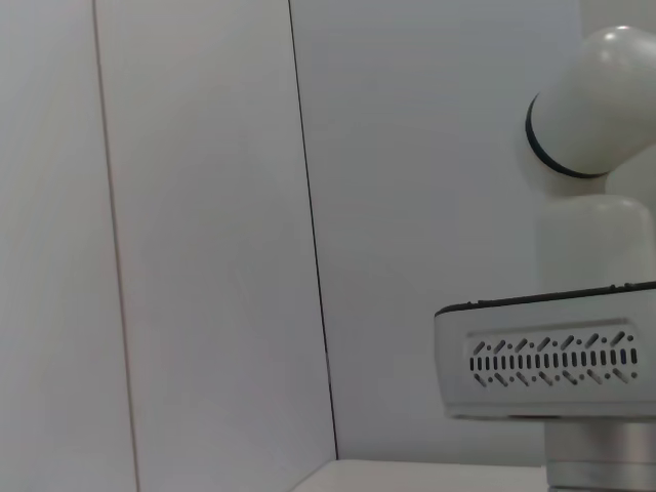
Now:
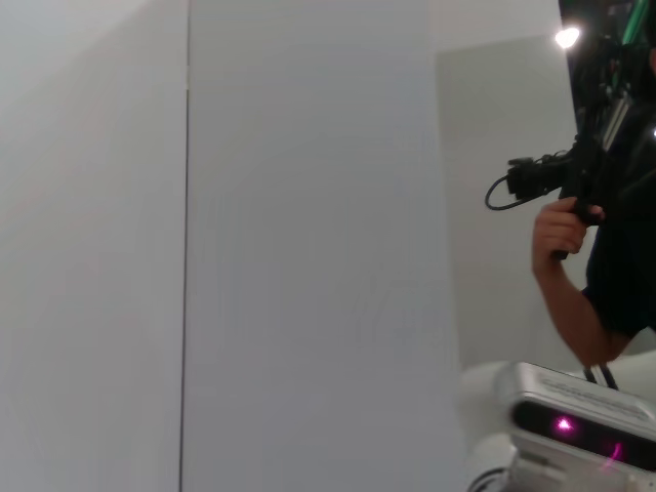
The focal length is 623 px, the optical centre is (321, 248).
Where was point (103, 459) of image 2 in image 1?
[254, 303]
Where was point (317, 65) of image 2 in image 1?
out of view
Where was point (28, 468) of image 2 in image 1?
[192, 312]
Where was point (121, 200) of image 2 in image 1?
[236, 53]
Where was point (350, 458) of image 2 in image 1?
[486, 294]
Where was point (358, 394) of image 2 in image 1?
[492, 231]
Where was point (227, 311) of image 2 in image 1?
[350, 160]
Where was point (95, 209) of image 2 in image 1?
[213, 64]
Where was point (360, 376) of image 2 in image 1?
[493, 214]
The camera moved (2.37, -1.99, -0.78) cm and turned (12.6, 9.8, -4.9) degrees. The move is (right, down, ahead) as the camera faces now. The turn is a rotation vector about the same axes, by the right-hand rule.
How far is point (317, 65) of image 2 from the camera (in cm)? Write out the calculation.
Same point in image 1: out of view, so can't triangulate
Depth ≈ 87.3 cm
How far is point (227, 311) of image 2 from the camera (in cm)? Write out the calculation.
Same point in image 1: (350, 160)
Lens distortion: small
Corrected for the turn = (350, 160) rotated by (-12.6, -9.8, 4.9) degrees = (244, 296)
Disparity in x = 244 - 227 = 17 px
Pixels from centre = 244 - 321 = -77 px
Depth = (focal length × move right - pixels from centre × move ahead) / disparity = (623 × 2.37 - (-77) × (-0.78)) / 17 = (1476.51 - 60.06) / 17 = 1416.45 / 17 = 83.3 cm
